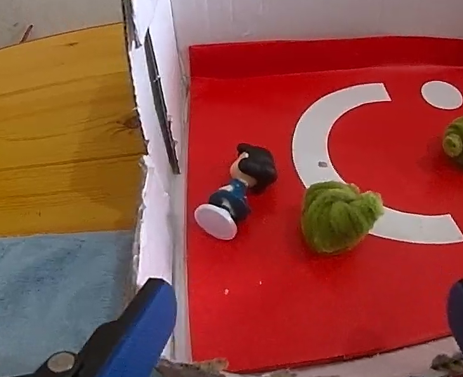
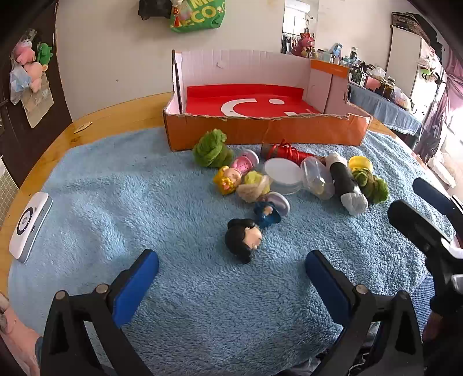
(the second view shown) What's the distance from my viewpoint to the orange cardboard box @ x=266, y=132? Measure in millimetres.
177 millimetres
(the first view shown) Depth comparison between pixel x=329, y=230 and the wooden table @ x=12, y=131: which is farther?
the wooden table @ x=12, y=131
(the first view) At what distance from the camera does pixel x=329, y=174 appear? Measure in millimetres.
207 millimetres
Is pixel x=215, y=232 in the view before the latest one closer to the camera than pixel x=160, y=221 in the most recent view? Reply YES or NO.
NO
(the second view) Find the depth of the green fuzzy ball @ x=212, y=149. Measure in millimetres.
151 millimetres
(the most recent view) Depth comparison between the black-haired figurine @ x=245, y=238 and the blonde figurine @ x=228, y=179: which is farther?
the blonde figurine
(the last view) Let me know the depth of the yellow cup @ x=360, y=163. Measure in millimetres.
149 millimetres
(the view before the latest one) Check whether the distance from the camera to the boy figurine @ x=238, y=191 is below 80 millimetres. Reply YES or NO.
NO
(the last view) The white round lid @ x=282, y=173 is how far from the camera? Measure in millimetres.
151 millimetres
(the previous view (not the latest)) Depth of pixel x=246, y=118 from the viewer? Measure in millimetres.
242 millimetres
